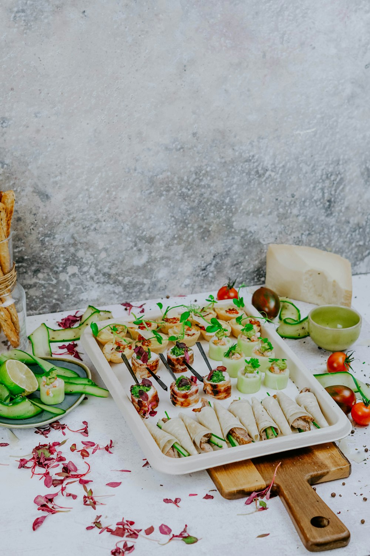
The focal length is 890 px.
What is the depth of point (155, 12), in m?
1.365
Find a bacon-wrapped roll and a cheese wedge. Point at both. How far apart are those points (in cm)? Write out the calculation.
Bacon-wrapped roll: pixel (144, 397), depth: about 118.7 cm
Cheese wedge: pixel (309, 274), depth: about 150.5 cm
Gap across the image: about 31.0 cm
Depth gap = 150.5 - 118.7 = 31.8 cm
Total distance = sqrt(gap across the image^2 + depth gap^2) = sqrt(31.0^2 + 31.8^2) = 44.4 cm
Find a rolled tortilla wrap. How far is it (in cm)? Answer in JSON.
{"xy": [245, 417], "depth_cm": 117.1}
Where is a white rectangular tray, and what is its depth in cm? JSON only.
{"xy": [219, 456], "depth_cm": 110.1}
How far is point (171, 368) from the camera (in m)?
1.290
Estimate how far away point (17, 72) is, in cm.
133.6
